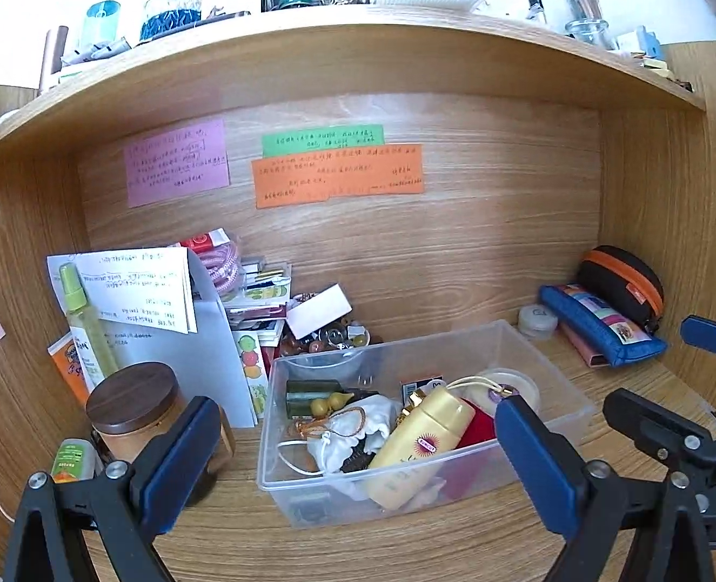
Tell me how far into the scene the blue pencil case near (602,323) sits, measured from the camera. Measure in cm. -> about 34 centimeters
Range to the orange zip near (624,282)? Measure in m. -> about 0.34 meters
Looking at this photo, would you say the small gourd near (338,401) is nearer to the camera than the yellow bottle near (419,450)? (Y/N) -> N
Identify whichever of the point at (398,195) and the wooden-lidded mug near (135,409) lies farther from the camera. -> the point at (398,195)
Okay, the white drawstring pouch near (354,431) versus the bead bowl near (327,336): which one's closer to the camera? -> the white drawstring pouch
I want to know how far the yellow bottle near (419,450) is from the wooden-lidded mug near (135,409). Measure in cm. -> about 21 centimeters
